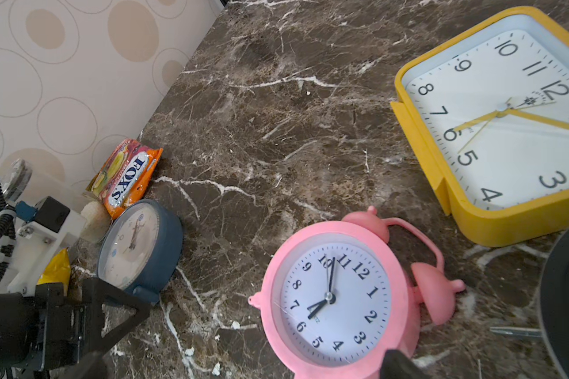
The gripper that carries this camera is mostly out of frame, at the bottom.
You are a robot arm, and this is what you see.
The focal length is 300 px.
What left-right shift would put the TCP in line with the light blue alarm clock at x=142, y=246?
a: right 12.9 centimetres
b: left 12.9 centimetres
b
Tell me how much farther the gripper must advance to line up with the light blue alarm clock at x=142, y=246.
a: 24.6 centimetres
b: 11.9 centimetres
c: 2.8 centimetres
d: 5.7 centimetres
a
